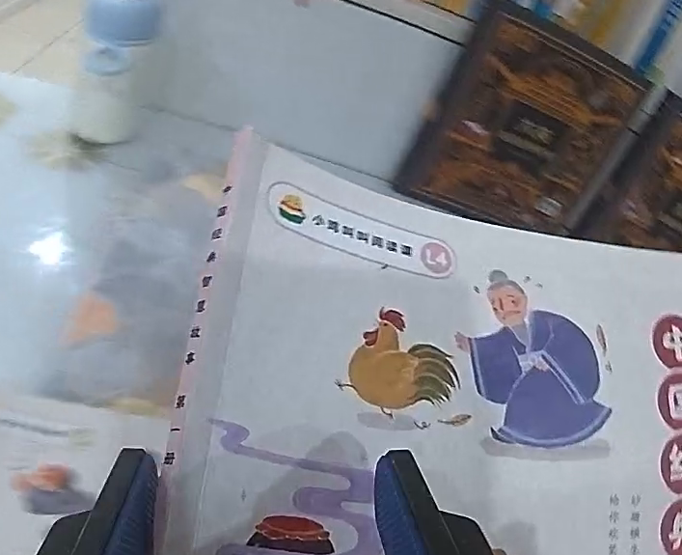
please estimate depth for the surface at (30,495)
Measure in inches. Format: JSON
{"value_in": 7.3}
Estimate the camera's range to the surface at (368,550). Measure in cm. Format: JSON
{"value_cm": 12.3}
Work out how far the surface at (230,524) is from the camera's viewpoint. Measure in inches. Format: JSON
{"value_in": 4.5}
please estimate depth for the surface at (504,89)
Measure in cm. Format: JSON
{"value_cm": 54.6}
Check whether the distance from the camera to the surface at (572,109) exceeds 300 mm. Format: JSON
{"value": true}
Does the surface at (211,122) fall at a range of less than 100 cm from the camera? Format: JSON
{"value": true}
